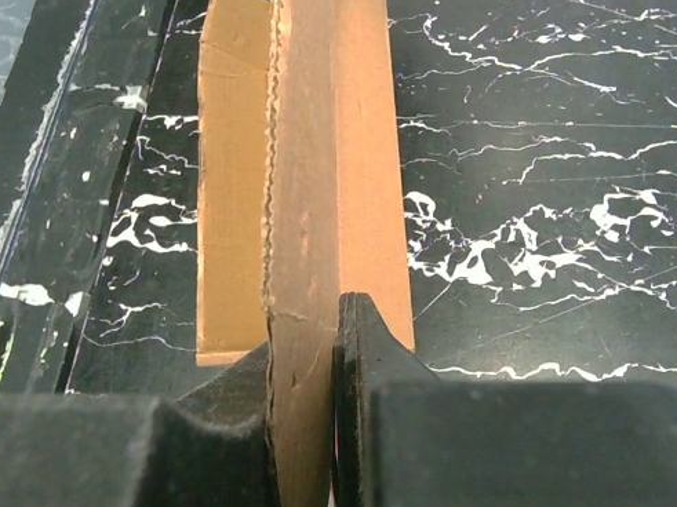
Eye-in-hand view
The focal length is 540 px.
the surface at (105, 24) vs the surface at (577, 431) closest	the surface at (577, 431)
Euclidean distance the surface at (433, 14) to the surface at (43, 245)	32 centimeters
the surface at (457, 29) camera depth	38 centimeters
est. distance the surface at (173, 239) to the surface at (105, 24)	21 centimeters
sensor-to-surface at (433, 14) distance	38 centimeters
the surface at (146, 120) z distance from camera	40 centimeters
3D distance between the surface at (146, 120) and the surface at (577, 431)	41 centimeters
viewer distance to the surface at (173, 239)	36 centimeters
